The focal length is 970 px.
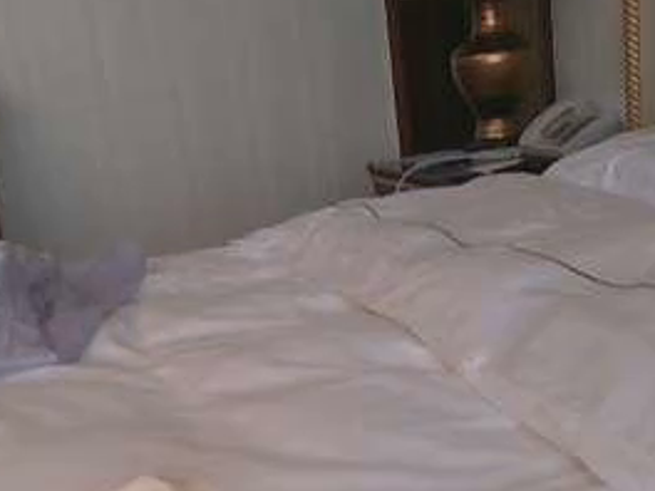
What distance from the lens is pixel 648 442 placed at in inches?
25.03

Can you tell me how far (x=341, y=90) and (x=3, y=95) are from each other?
1.249 m

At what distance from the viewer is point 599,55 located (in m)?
2.549

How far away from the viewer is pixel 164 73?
11.862 feet

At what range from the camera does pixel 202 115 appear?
3.680 meters

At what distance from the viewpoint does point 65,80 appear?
11.523 ft

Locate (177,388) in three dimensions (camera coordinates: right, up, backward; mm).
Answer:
(-155, -148, -990)

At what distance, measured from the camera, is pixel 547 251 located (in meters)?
1.113

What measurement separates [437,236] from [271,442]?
576 millimetres

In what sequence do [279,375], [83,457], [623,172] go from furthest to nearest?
[623,172], [279,375], [83,457]

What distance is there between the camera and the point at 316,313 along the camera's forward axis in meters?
1.230

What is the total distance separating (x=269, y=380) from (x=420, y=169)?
1.551 meters

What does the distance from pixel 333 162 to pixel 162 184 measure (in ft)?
2.208

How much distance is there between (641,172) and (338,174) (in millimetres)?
2193

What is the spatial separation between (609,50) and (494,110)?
309 millimetres

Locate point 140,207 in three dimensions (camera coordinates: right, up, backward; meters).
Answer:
(-0.702, 0.139, -3.656)

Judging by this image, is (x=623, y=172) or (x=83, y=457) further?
(x=623, y=172)

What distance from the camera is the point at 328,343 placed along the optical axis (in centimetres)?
102.5

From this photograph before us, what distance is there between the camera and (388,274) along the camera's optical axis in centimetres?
119.0

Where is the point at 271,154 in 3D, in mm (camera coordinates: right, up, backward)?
(-216, 338, -3783)

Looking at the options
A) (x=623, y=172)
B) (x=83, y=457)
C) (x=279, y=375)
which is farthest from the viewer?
(x=623, y=172)

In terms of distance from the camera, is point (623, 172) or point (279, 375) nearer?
point (279, 375)
